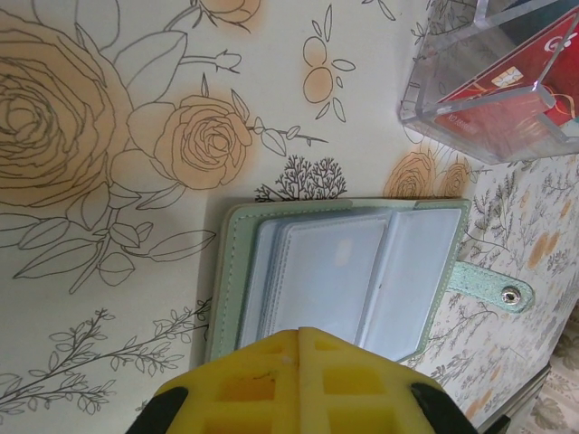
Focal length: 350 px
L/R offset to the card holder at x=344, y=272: 1.9 centimeters to the right
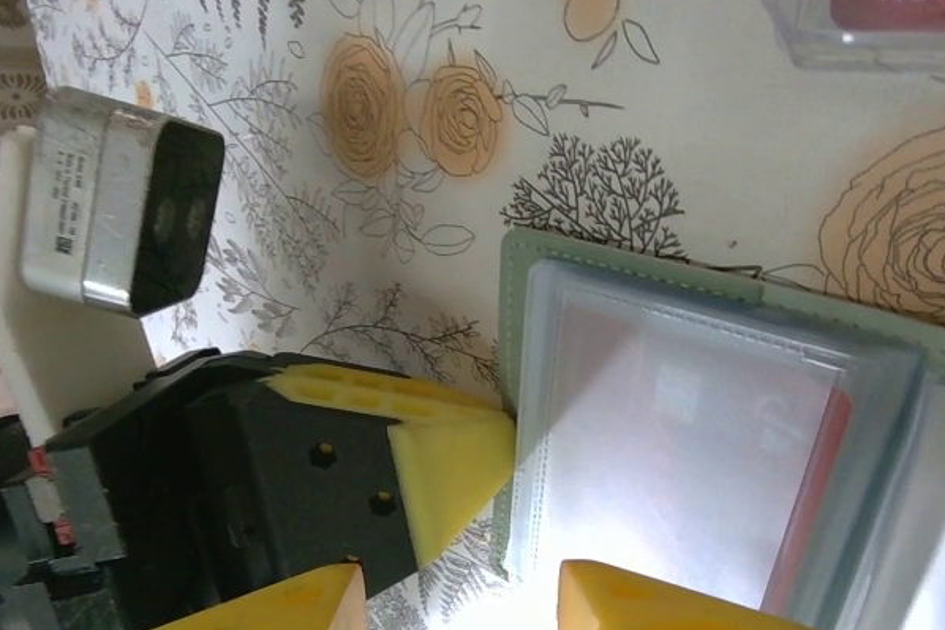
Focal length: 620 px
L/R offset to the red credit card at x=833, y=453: 6.0 centimeters to the right
